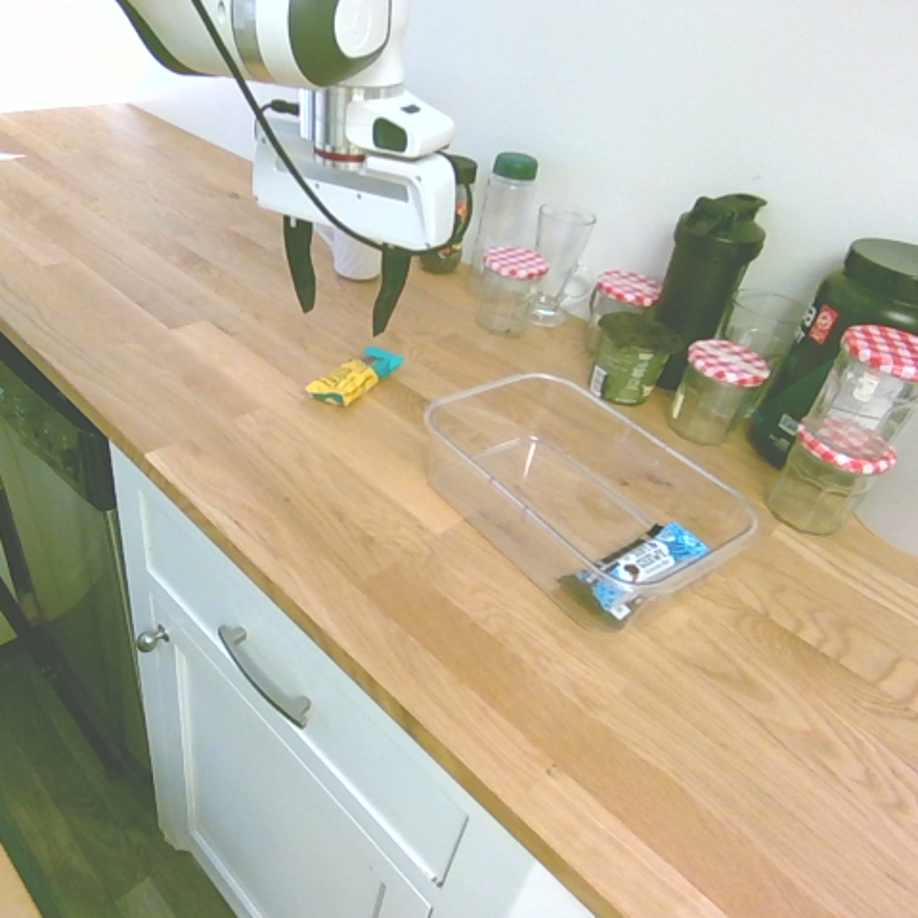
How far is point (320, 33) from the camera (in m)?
0.485
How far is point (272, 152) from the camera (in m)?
0.675
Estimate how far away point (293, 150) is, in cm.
66.1
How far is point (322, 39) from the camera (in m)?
0.488
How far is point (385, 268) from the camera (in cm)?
67.4
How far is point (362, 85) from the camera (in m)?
0.589
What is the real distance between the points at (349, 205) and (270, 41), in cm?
17.8
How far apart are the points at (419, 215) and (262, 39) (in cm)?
18.6
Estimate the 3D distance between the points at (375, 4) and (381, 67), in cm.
7.0
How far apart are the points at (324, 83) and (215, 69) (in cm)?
8.9
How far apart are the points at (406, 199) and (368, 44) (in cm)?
12.9
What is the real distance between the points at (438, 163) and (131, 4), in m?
0.252
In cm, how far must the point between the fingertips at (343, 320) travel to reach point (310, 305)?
4.0
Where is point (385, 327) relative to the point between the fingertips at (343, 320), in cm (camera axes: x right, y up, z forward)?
4.1, -1.2, -2.2
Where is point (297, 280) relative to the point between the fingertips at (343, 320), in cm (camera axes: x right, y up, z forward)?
-4.5, 3.9, -0.5
